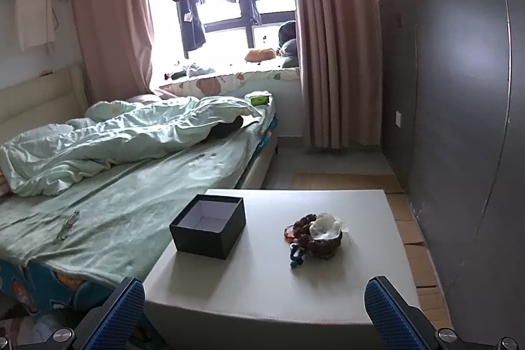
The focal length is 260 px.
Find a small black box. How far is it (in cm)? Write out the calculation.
Position in the image: (203, 215)
Edges: (176, 217), (241, 230)
Size in pixels = sqrt((241 - 176)^2 + (230 - 217)^2) = 66 px
Physical size ≈ 12.5 cm
Distance from the camera = focal length * physical size / size in pixels = 260 * 12.5 / 66 = 49.2 cm
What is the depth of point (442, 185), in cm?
82.9
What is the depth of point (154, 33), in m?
1.793
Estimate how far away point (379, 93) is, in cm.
159.8
